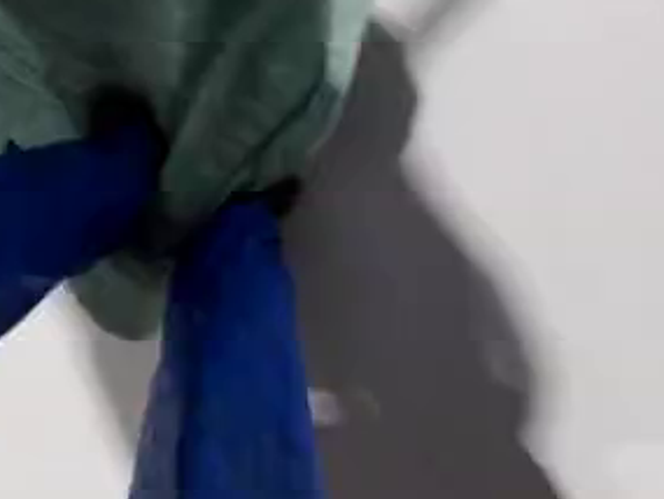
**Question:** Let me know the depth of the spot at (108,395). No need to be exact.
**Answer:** 20 cm

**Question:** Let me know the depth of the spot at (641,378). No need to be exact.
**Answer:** 17 cm

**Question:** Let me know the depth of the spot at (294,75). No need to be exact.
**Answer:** 13 cm

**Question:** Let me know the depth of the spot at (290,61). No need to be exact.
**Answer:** 13 cm

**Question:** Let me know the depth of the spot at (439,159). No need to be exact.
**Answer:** 16 cm

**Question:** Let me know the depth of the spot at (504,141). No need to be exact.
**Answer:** 15 cm

